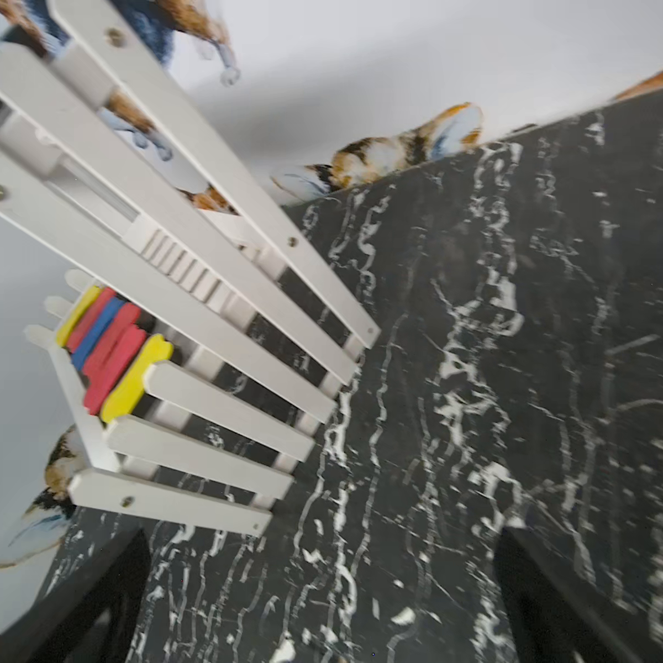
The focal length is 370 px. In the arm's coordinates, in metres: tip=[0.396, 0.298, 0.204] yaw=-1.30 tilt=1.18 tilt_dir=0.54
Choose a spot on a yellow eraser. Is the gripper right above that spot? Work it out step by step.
Yellow eraser: pixel (127, 392)
Spot straight below the gripper: (501, 599)
Gap right in the image ≈ -0.189 m
Gap up in the image ≈ 0.109 m
Image right, in the arm's axes = (cos(yaw), sin(yaw)) = (cos(-1.30), sin(-1.30)) = (0.267, -0.964)
Image up, in the arm's axes = (-sin(yaw), cos(yaw)) = (0.964, 0.267)
Move = gap right * image right + gap up * image up = -0.189 * (0.267, -0.964) + 0.109 * (0.964, 0.267) = (0.055, 0.211) m
Goal = tip + move = (0.396, 0.298) + (0.055, 0.211) = (0.451, 0.509) m
Length of the move = sqrt(0.055^2 + 0.211^2) = 0.218 m
Lined up (within 0.02 m)? 0.218 >= 0.02, so no
